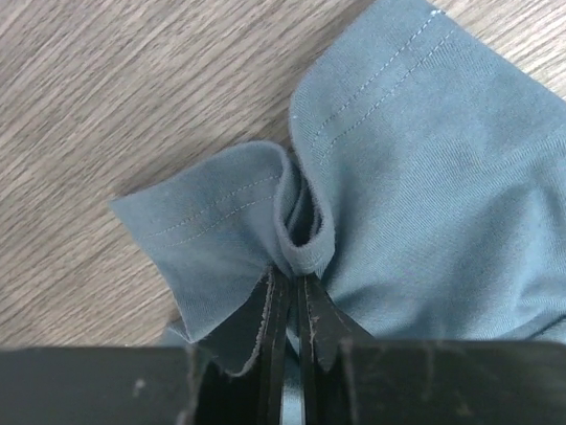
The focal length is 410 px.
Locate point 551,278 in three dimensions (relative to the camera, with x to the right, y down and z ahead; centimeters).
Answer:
(9.6, 2.4, 14.1)

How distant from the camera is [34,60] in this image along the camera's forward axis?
0.14 metres

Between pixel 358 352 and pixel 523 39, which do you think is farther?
pixel 523 39

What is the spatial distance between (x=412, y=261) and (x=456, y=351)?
117mm

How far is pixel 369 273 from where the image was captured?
14.9cm

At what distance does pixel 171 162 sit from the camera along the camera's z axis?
0.14 meters

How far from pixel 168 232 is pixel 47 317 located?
0.07 meters

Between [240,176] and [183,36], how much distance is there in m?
0.05

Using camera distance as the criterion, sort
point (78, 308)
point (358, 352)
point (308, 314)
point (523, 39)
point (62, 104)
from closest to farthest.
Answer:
point (358, 352) < point (308, 314) < point (523, 39) < point (62, 104) < point (78, 308)

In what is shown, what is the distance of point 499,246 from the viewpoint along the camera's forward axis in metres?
0.14

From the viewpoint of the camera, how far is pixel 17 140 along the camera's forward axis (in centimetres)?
14.7

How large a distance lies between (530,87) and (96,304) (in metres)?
0.17

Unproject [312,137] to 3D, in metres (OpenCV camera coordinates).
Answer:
(0.010, -0.024, 0.134)

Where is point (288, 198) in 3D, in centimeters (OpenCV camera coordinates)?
(0.2, -0.5, 14.0)

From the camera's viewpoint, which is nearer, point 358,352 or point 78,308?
point 358,352

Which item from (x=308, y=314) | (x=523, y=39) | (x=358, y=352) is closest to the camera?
(x=358, y=352)

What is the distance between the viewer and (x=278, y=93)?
13.1 centimetres

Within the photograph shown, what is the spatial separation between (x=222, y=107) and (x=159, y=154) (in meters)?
0.03

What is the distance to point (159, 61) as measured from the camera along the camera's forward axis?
132mm

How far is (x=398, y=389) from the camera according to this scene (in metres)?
0.03

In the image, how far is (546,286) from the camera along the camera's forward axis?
5.58 inches

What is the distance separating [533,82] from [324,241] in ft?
0.26

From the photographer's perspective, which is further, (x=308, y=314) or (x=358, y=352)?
(x=308, y=314)
